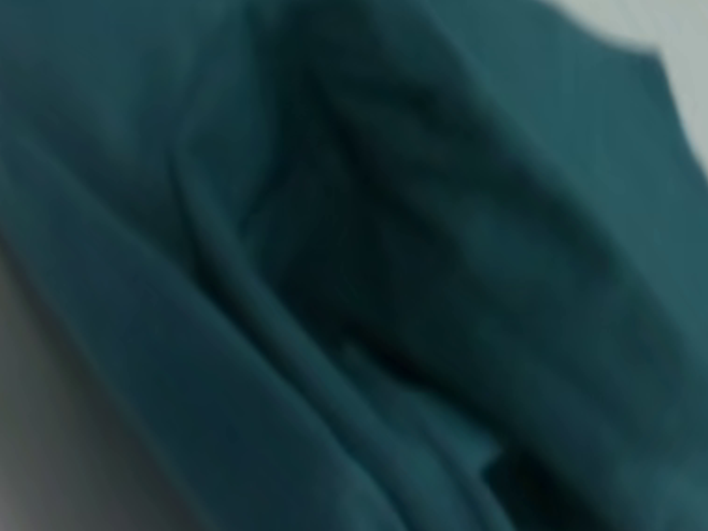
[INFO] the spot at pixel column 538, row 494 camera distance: 31.0 centimeters.
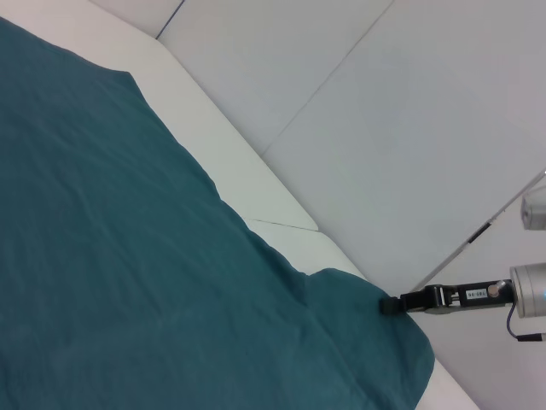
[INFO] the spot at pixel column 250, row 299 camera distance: 50.5 centimeters.
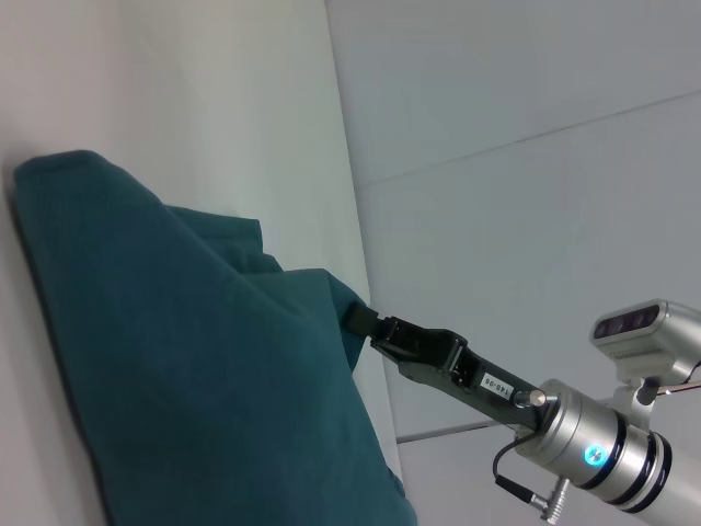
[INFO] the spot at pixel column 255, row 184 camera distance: 54.1 centimeters.
